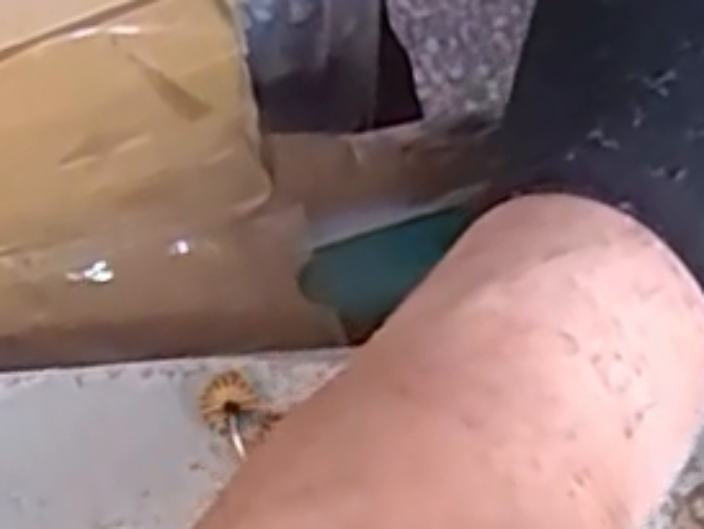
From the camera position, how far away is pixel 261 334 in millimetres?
337

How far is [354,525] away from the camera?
0.584ft

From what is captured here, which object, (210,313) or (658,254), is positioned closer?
(658,254)

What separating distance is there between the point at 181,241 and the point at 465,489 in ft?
0.56

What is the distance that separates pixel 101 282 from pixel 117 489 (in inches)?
1.94

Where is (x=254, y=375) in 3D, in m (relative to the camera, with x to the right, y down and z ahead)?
(-0.023, 0.026, 0.333)

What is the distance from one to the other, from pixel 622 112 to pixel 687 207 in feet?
0.07

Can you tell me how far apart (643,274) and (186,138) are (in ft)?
0.42

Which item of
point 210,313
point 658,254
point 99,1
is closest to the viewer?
point 658,254

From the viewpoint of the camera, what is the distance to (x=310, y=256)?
0.34 metres

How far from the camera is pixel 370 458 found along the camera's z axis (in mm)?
187

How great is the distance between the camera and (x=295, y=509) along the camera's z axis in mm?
183

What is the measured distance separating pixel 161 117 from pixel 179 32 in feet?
0.08

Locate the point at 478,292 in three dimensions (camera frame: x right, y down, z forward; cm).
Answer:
(1.8, 0.4, 21.3)

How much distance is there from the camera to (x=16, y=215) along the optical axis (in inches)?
12.62

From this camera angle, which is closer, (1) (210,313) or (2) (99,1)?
(2) (99,1)

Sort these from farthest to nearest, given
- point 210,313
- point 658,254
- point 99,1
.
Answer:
1. point 210,313
2. point 99,1
3. point 658,254

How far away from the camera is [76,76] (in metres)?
0.29

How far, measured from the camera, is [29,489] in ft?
1.05

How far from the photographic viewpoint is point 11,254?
0.34 meters

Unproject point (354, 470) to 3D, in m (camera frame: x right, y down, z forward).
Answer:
(0.000, 0.027, 0.186)

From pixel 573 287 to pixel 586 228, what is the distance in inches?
0.52
